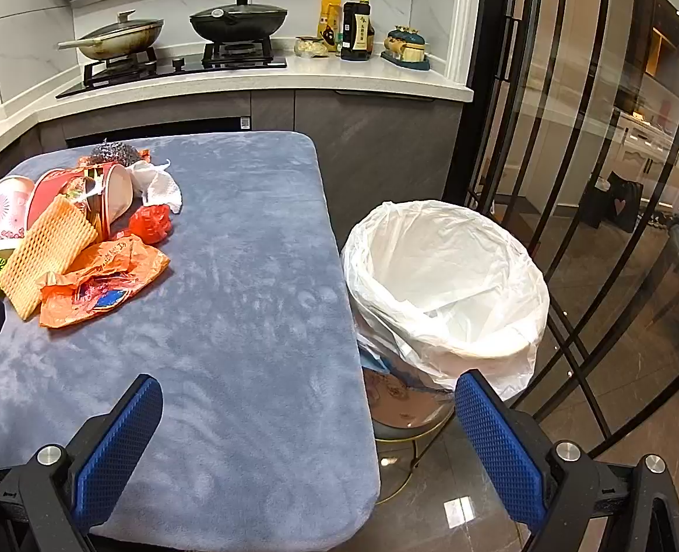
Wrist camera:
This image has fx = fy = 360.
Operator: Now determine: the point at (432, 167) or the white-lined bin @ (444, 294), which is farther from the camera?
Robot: The point at (432, 167).
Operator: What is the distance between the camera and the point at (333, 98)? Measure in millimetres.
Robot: 906 millimetres.
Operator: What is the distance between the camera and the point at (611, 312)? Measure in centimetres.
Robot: 57.3 centimetres.
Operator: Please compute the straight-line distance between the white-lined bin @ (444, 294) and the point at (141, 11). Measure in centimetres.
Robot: 150.0 centimetres.
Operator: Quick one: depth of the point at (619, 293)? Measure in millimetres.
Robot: 549 millimetres.
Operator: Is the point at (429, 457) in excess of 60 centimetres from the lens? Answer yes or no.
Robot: Yes.
